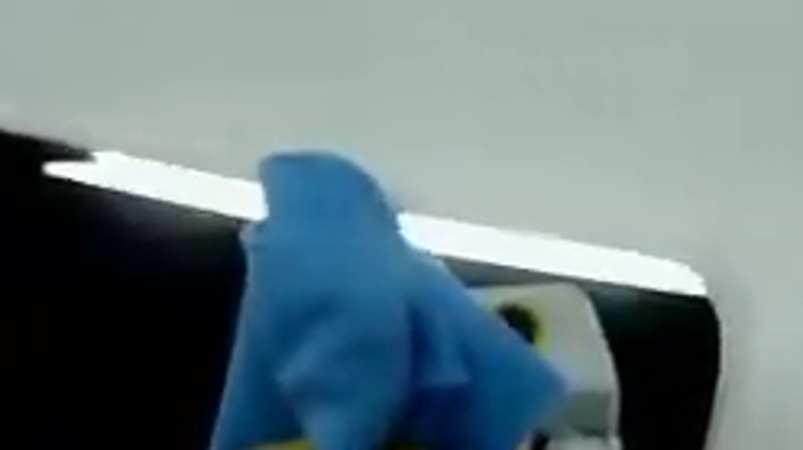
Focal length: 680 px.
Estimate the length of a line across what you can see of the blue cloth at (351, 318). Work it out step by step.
Real span ≈ 5.0 cm
Edges: (243, 301), (531, 347)
Apparent span = √((531 − 243)² + (347 − 301)²) = 292 px
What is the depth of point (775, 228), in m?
0.120
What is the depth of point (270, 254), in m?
0.115
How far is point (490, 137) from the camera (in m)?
0.143
